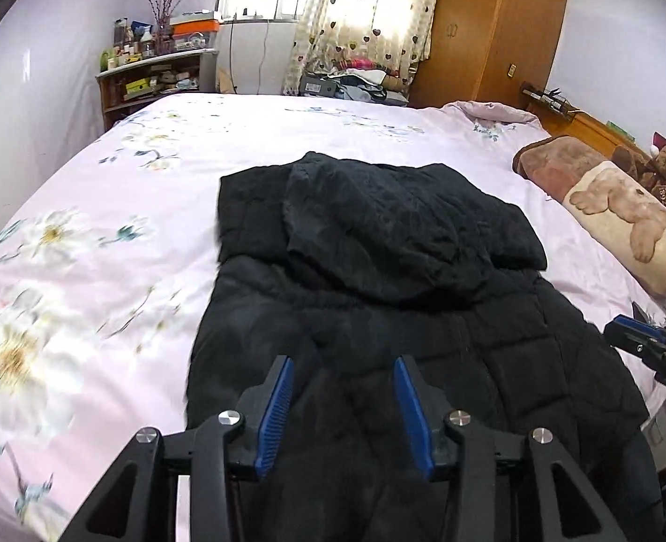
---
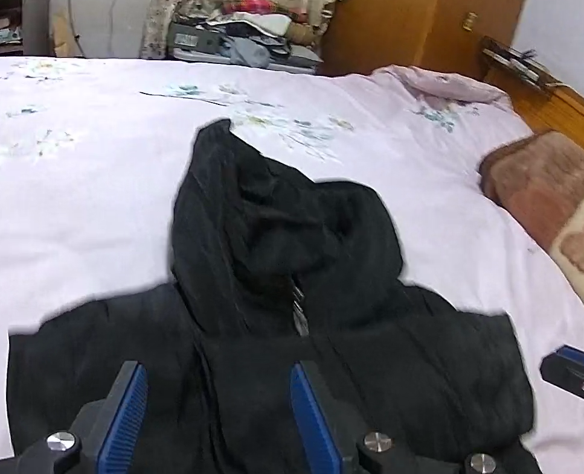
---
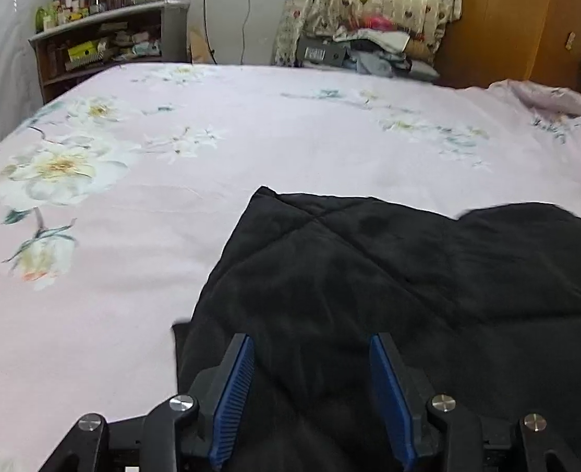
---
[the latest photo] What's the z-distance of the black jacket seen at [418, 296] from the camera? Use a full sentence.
The black jacket seen at [418, 296] lies at roughly 5.9 inches from the camera.
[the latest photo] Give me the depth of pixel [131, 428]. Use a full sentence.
In camera coordinates, pixel [131, 428] has a depth of 2.6 inches.
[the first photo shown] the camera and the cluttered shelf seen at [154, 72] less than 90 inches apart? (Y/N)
Y
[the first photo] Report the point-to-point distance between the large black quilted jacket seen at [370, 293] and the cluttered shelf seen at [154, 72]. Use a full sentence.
The distance of the large black quilted jacket seen at [370, 293] from the cluttered shelf seen at [154, 72] is about 77.3 inches.
